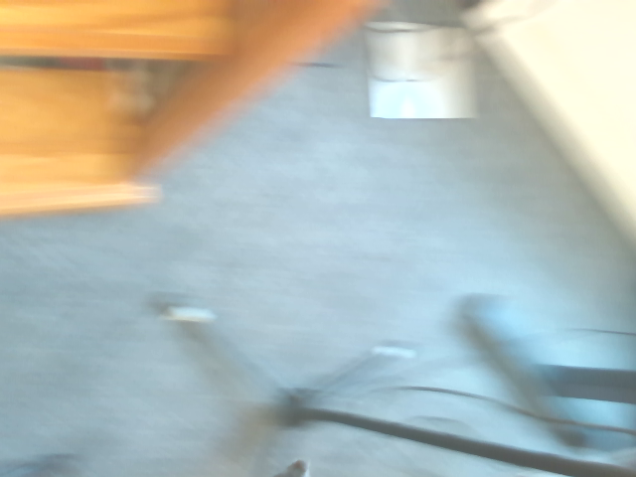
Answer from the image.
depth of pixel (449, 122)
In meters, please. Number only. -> 1.22
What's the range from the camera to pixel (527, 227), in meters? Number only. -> 1.32
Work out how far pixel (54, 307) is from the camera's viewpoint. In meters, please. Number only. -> 0.80
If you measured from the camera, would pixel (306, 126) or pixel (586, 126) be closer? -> pixel (306, 126)
